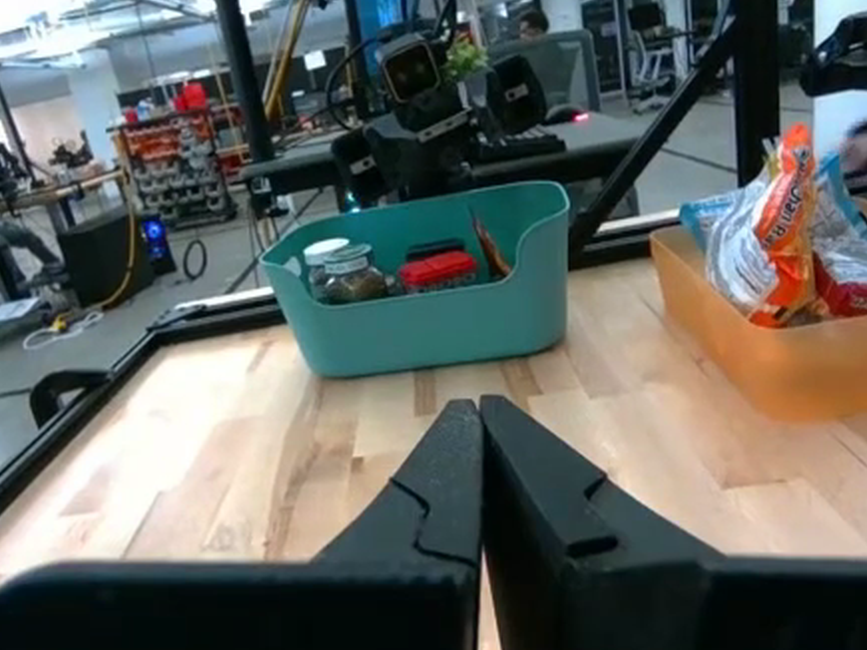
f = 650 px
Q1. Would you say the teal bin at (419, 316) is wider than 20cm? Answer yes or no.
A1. Yes.

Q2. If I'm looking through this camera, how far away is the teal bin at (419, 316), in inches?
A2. Approximately 21.2in.

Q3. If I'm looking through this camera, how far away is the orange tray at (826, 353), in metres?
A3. Approximately 0.372m.

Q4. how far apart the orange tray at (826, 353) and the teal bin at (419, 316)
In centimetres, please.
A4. Approximately 28.9cm.

